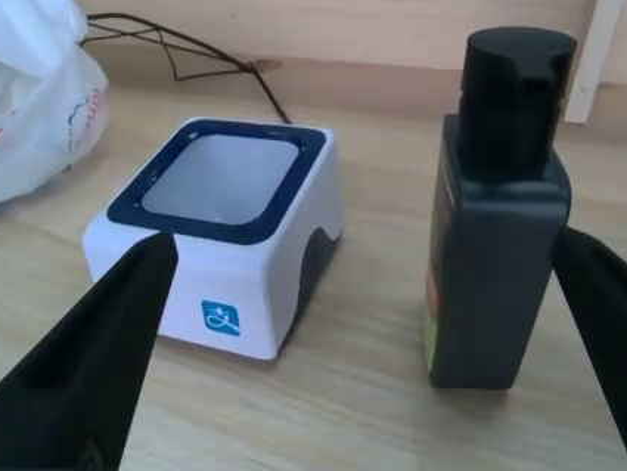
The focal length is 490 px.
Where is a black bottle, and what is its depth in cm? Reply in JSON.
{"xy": [502, 188], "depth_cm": 14.8}
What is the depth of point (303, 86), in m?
0.48
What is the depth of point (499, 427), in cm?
19.5
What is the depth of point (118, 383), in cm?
8.8
